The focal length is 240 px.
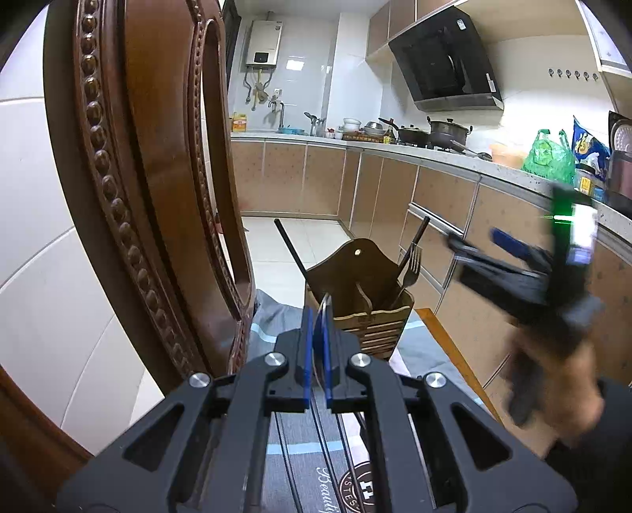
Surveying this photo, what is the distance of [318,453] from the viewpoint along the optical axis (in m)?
0.225

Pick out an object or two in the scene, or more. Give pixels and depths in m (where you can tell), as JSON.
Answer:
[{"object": "spoon", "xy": [321, 316]}, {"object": "holder", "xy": [365, 312], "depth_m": 0.307}]

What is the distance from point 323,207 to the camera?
2337 mm

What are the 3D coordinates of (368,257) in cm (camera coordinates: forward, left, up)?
(34.0, -7.3, -1.0)

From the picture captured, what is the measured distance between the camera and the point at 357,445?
0.236 meters

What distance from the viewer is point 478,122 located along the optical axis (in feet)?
3.780

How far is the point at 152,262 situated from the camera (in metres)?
0.126

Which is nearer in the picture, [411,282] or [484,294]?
[484,294]

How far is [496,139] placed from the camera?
1.029 meters

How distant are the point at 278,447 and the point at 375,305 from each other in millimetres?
259

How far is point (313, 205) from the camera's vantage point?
2314mm

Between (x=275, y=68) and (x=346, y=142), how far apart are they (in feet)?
3.920

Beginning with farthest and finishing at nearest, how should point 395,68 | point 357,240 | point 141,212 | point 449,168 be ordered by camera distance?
point 395,68 → point 449,168 → point 357,240 → point 141,212

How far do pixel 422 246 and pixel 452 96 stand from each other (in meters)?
1.124

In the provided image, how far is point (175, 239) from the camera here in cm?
16.3

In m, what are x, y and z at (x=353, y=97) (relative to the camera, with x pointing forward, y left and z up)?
(2.045, -0.367, 1.520)

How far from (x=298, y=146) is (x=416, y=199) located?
1329mm

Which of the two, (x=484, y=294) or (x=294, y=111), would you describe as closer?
(x=484, y=294)
